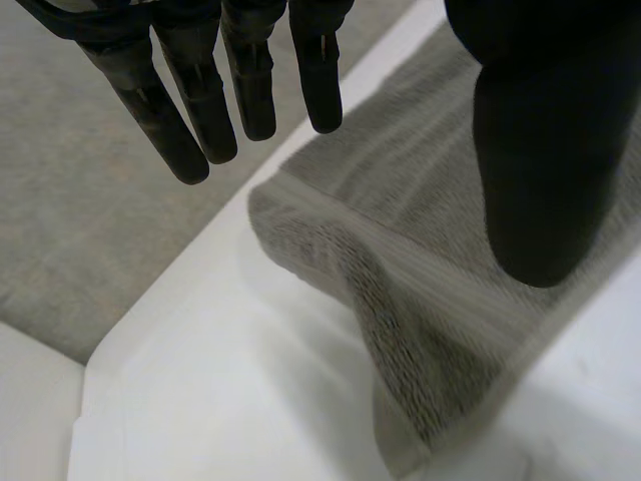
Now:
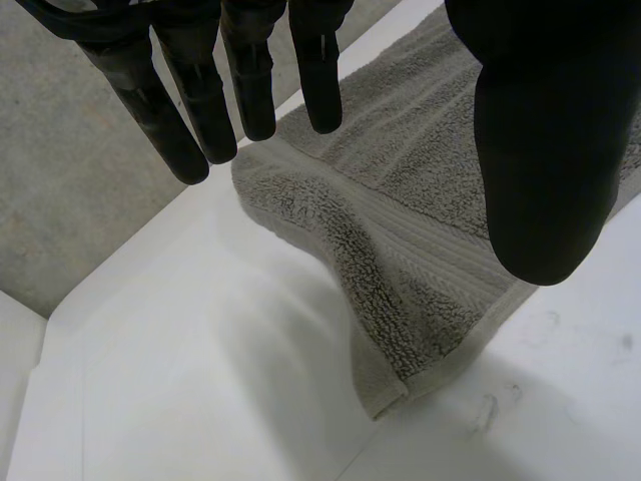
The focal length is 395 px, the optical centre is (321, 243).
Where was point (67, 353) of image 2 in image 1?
[106, 402]
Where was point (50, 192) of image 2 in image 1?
[79, 244]
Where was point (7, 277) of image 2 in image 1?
[45, 328]
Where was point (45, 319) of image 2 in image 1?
[83, 365]
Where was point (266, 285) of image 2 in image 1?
[292, 330]
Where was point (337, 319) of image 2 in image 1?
[363, 367]
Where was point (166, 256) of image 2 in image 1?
[192, 299]
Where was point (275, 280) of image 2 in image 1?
[300, 325]
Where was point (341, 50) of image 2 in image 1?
[343, 77]
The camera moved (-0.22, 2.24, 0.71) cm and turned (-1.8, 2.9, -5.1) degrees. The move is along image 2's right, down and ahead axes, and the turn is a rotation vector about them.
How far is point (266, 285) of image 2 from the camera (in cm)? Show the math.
In image 1: (292, 330)
Lens distortion: small
Without the rotation = (292, 330) rotated by (1.8, -2.9, 5.1) degrees = (265, 314)
Shift in y = 314 - 285 = 29 px
Pixels from centre = 314 - 243 = 71 px
Depth = (focal length · move down - pixels from centre · move ahead) / shift = (395 · 2.24 - 71 · 0.71) / 29 = (884.8 - 50.41) / 29 = 834.39 / 29 = 28.8 cm
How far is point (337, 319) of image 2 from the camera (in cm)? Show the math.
In image 1: (363, 367)
Lens distortion: small
Without the rotation = (363, 367) rotated by (1.8, -2.9, 5.1) degrees = (332, 355)
Shift in y = 355 - 319 = 36 px
Pixels from centre = 355 - 243 = 112 px
Depth = (focal length · move down - pixels from centre · move ahead) / shift = (395 · 2.24 - 112 · 0.71) / 36 = (884.8 - 79.52) / 36 = 805.28 / 36 = 22.4 cm
